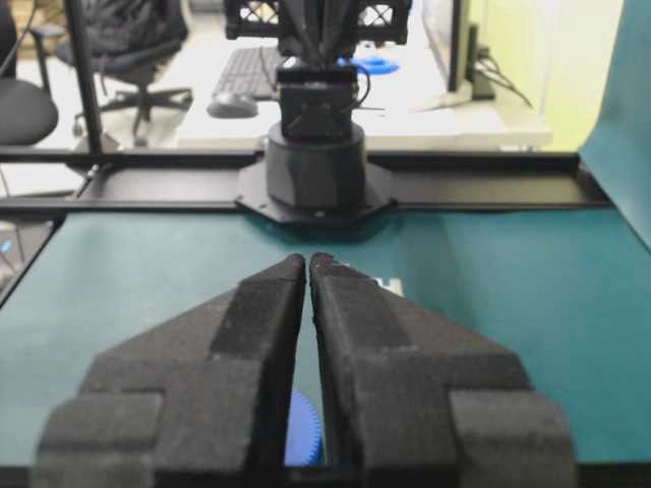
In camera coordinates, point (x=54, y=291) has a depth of 0.598 metres.
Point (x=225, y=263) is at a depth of 0.637 metres.
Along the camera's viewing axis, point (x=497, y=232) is 0.692 metres out.
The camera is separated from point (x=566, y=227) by 0.701 metres.
